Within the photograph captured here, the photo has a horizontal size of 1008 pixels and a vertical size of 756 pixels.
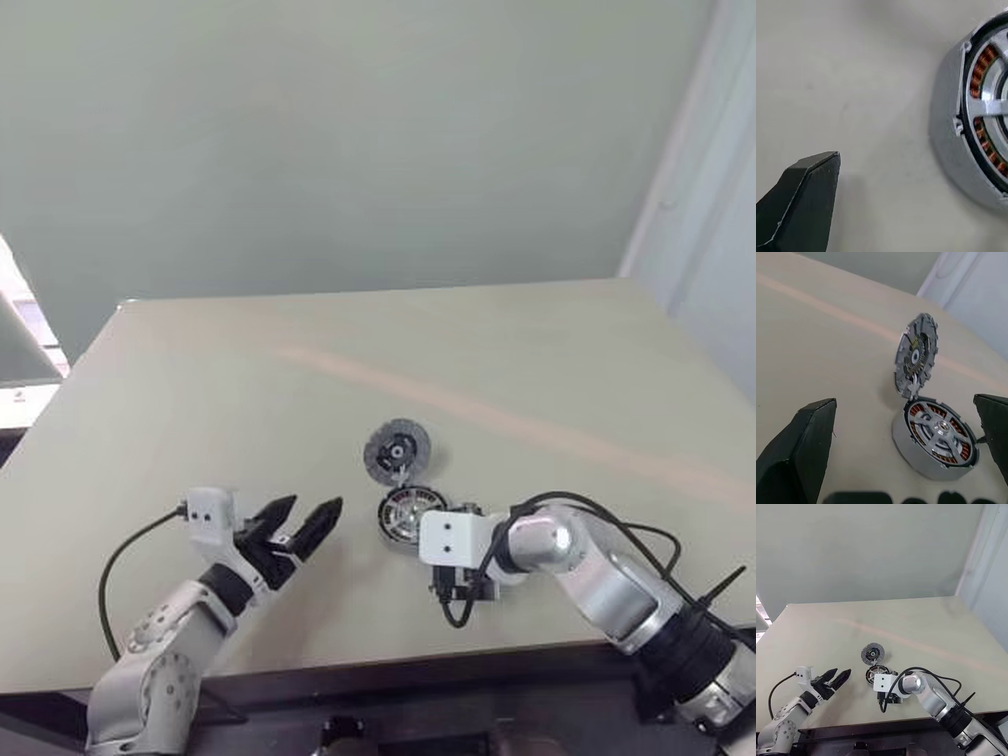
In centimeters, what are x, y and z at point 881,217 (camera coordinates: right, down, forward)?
(0.0, 3.7, 12.0)

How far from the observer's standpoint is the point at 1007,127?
0.124 meters

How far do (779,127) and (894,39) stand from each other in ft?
0.220

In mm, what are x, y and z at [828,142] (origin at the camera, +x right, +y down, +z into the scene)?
(-22, 7, 122)

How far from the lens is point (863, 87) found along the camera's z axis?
13.3 centimetres

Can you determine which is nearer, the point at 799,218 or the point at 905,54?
the point at 799,218

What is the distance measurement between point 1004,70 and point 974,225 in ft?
0.231

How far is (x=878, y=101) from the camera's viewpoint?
13.4cm

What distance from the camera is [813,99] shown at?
4.95 inches

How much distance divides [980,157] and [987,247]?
0.042m

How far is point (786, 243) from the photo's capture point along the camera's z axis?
63 mm

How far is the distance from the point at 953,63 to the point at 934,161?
0.148 feet

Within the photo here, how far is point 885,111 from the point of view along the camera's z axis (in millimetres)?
133

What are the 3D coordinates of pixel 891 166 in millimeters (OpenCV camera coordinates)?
(4, 17, 128)

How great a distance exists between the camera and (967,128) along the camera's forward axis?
0.387 ft

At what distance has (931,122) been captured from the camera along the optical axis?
0.138 m

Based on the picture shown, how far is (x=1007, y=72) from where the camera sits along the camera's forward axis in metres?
0.130

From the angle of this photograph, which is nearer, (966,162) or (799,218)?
(799,218)

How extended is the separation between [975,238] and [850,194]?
0.193 ft

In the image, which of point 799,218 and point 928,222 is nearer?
point 799,218
